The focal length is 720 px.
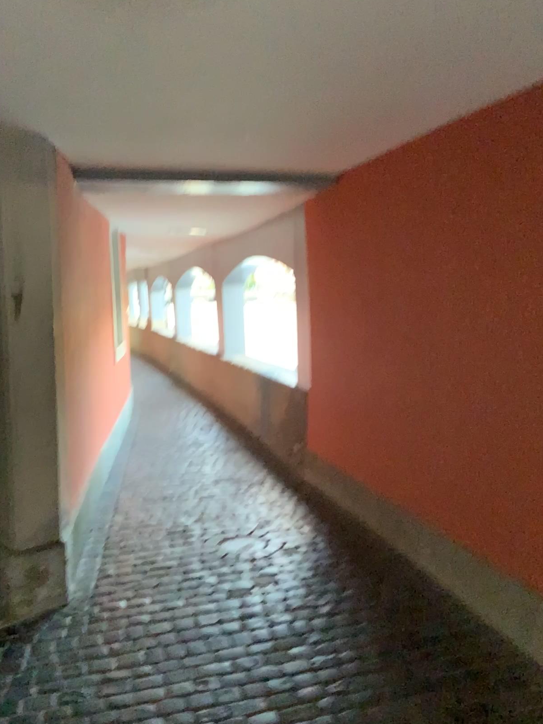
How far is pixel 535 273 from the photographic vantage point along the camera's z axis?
259 cm

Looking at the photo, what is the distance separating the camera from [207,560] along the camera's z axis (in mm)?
3701

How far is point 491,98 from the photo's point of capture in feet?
8.60

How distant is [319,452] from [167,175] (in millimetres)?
2158

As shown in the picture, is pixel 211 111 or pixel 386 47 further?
pixel 211 111

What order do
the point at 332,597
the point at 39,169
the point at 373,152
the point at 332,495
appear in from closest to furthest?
the point at 39,169 → the point at 332,597 → the point at 373,152 → the point at 332,495

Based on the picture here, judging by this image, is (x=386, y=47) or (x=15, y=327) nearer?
(x=386, y=47)

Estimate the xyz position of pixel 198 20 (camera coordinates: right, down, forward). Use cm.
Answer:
(-19, -87, 182)

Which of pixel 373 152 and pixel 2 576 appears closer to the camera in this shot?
pixel 2 576

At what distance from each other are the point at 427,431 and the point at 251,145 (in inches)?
62.4

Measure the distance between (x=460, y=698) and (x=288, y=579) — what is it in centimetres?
112

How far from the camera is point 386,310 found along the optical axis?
3.81 meters

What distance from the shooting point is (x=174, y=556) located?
3761 millimetres

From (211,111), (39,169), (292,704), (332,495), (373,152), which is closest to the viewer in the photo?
(292,704)

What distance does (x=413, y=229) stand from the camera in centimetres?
347

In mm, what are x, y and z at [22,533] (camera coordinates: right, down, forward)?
(-1085, 746, 3190)

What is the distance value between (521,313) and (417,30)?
1194 millimetres

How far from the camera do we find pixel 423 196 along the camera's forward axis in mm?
3349

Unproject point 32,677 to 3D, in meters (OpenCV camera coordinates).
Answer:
(-0.88, 1.16, 2.70)

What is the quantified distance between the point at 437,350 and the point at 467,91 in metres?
1.21

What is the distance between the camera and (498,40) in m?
2.00

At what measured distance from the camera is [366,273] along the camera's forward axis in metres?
4.04

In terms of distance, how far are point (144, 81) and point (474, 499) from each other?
2110 millimetres
